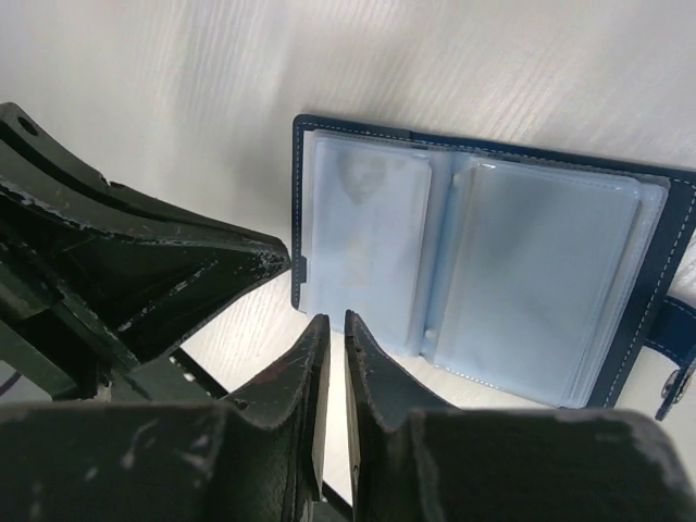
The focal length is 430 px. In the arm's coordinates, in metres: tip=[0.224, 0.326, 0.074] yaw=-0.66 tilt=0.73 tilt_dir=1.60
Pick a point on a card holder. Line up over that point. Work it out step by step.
Card holder: pixel (511, 265)
Where the gripper would land: (396, 276)
Error right in the picture ≈ 0.048 m
Error up in the picture ≈ 0.015 m
Picture right, in the arm's axes = (cos(yaw), sin(yaw)) = (cos(-0.66), sin(-0.66)) = (0.790, -0.613)
Picture up, in the arm's axes = (-sin(yaw), cos(yaw)) = (0.613, 0.790)
Move = error right · picture right + error up · picture up = 0.048 · (0.790, -0.613) + 0.015 · (0.613, 0.790) = (0.047, -0.018) m
Target = tip + move = (0.224, 0.326) + (0.047, -0.018) = (0.271, 0.308) m
Length of the move = √(0.047² + (-0.018)²) = 0.050 m
Lined up to begin with (within 0.02 m)? 0.050 ≥ 0.02, so no
